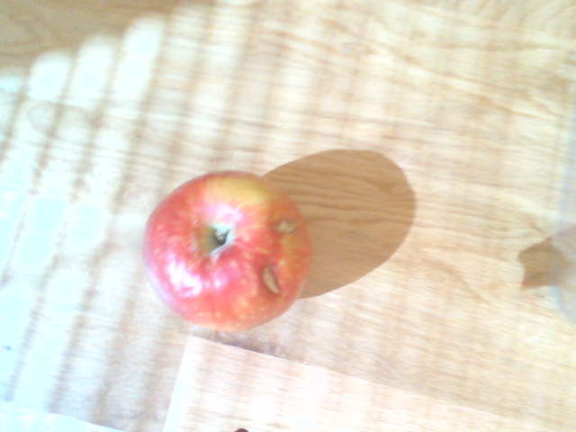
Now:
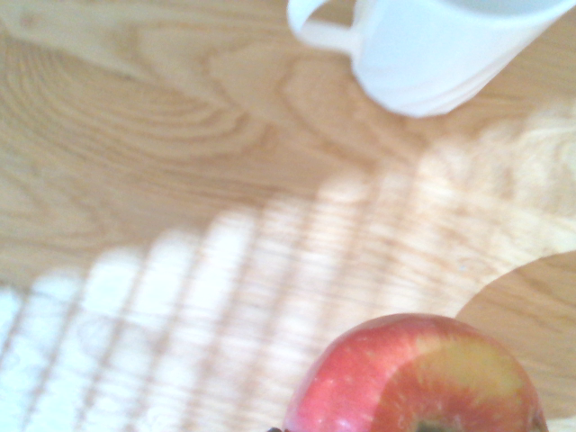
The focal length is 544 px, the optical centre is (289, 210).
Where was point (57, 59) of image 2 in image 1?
out of view
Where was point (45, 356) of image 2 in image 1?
[2, 133]
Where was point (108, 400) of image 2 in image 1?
[59, 162]
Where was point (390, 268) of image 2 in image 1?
[284, 54]
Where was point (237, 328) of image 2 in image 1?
[159, 107]
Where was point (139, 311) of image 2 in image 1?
[76, 97]
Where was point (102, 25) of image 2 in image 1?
out of view
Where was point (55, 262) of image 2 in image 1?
[4, 61]
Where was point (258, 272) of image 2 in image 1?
[174, 62]
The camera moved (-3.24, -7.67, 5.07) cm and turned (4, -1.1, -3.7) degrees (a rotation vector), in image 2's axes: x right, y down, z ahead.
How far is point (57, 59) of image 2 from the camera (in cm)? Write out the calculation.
Match in image 1: out of view, so can't triangulate
Estimated depth ≈ 22.0 cm
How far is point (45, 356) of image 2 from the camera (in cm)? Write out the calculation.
Match in image 1: (2, 133)
Lens distortion: small
Without the rotation = (2, 133) rotated by (-4, 1.1, 3.7) degrees = (22, 154)
Parallax in y = 154 − 356 = -202 px
Pixels from centre = 154 − 210 = -56 px
Depth = (focal length × move down − pixels from centre × move ahead) / parallax = (544 × (-7.67) − (-56) × 5.07) / (-202) = (-4172.48 − (-283.92)) / (-202) = -3888.56 / (-202) = 19.3 cm
